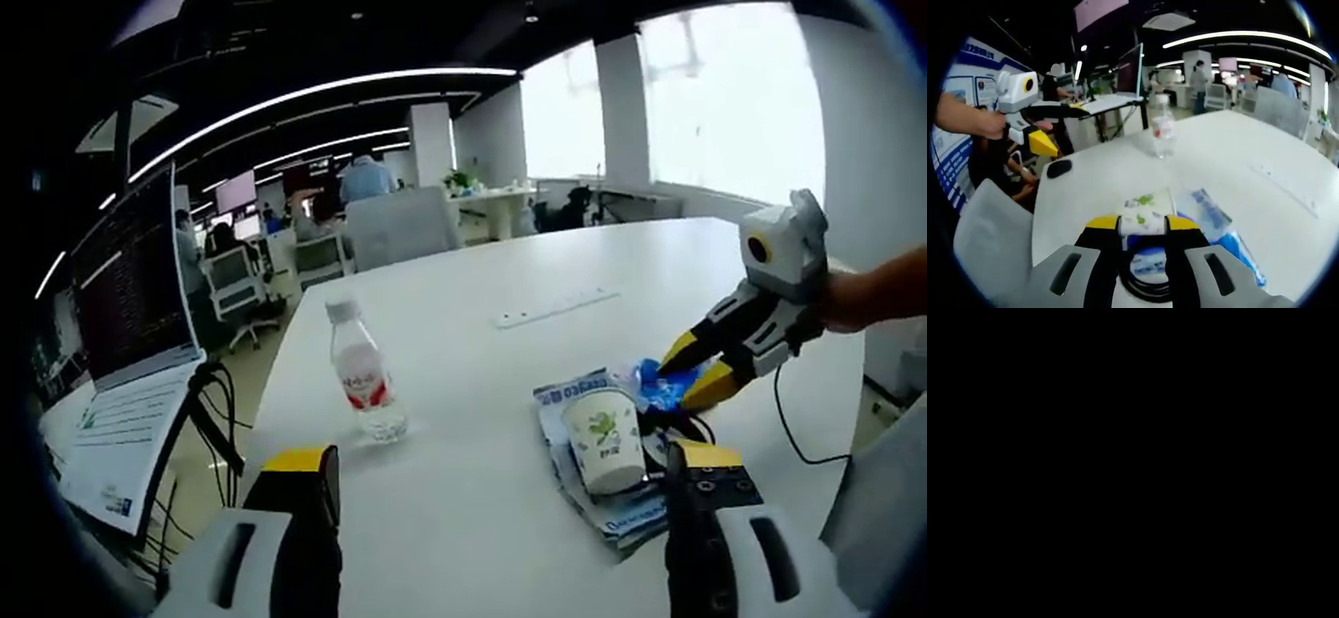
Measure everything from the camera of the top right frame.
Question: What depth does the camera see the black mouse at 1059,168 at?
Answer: 38.7 centimetres.

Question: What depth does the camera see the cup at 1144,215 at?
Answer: 16.5 centimetres.

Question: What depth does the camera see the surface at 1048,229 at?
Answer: 21.3 centimetres.

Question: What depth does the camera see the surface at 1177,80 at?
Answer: 443.6 centimetres.

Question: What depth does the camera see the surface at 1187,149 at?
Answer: 42.3 centimetres.

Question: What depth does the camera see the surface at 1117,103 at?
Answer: 52.2 centimetres.

